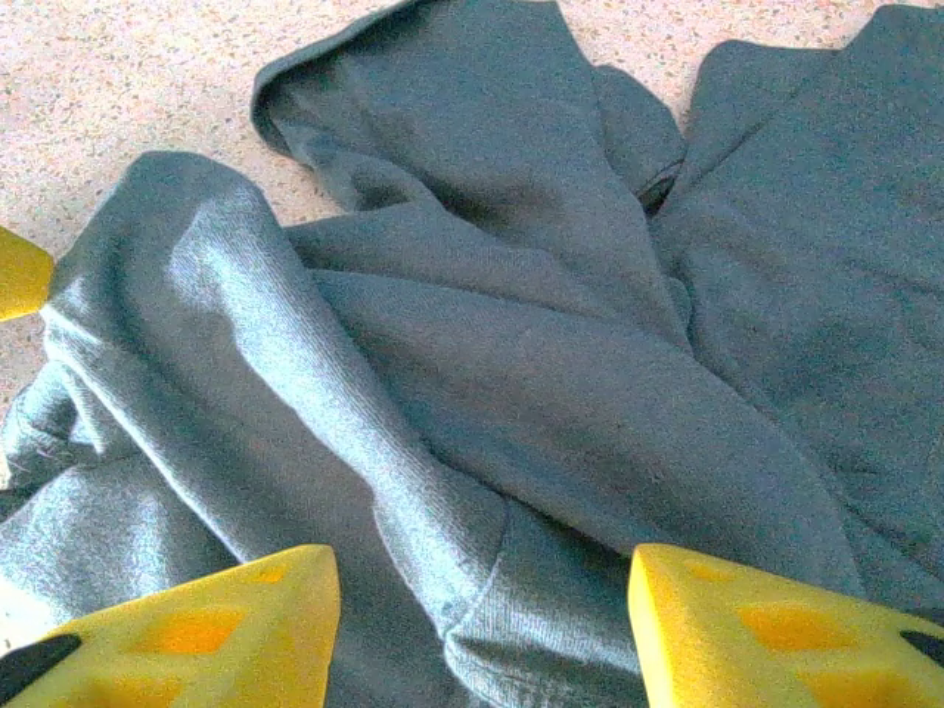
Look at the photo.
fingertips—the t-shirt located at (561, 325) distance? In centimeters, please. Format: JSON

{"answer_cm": 5.3}

